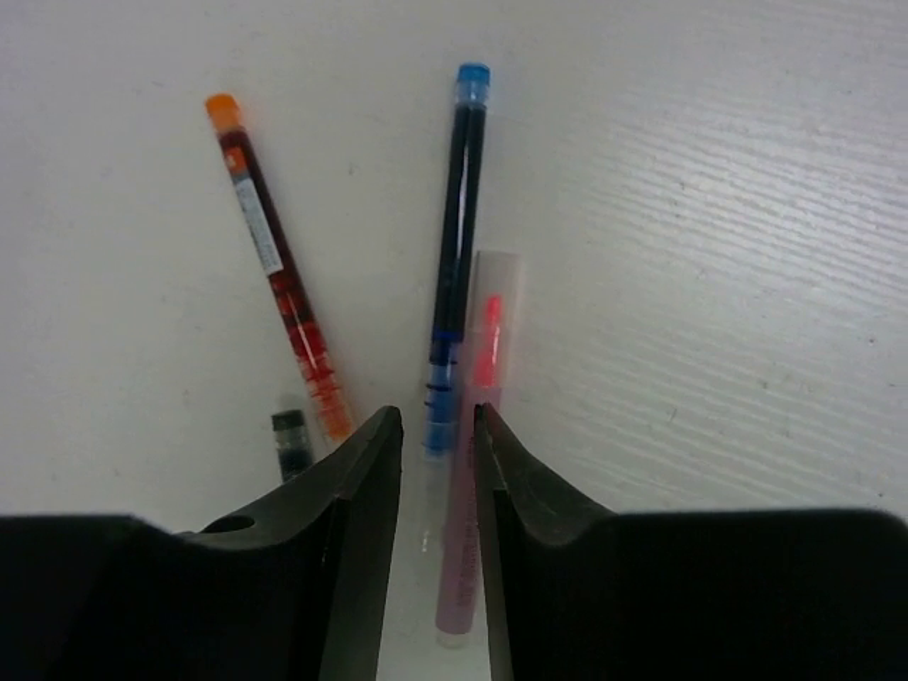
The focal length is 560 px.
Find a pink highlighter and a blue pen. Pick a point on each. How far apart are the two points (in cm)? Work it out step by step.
Pink highlighter: at (497, 268), depth ≈ 16.2 cm
Blue pen: at (443, 390), depth ≈ 16.4 cm
Gap across the image ≈ 3.9 cm
Depth gap = 16.4 - 16.2 = 0.2 cm
Straight-line distance = √(gap across the image² + depth gap²) = √(3.9² + 0.2²) = 3.9 cm
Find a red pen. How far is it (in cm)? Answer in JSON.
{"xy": [332, 407], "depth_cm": 17.3}
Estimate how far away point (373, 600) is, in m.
0.106
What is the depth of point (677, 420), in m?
0.158
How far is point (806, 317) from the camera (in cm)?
15.0
